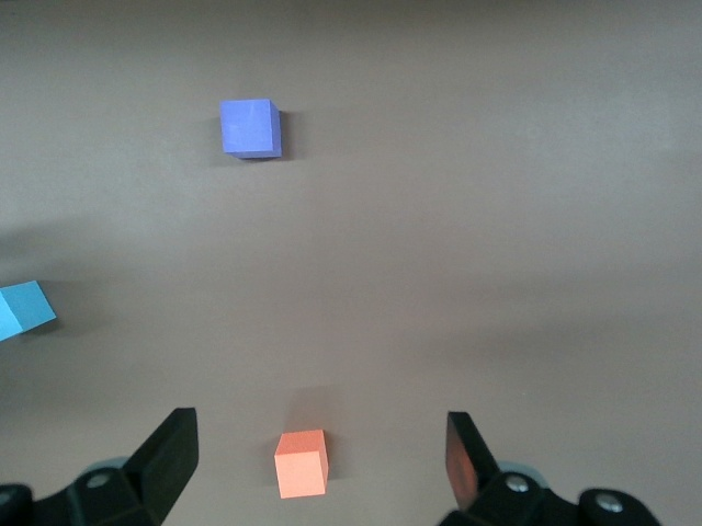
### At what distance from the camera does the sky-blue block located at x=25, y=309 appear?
21.7 in.

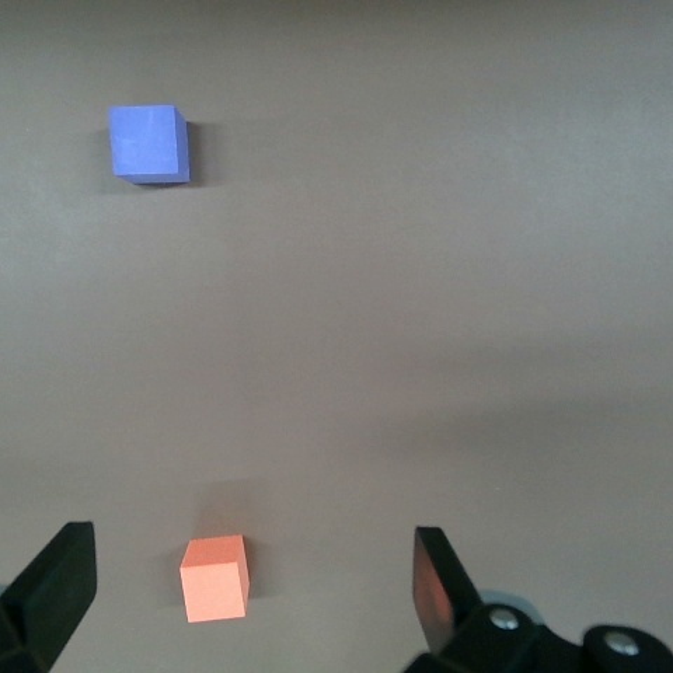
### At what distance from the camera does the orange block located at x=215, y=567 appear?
22.1 in.

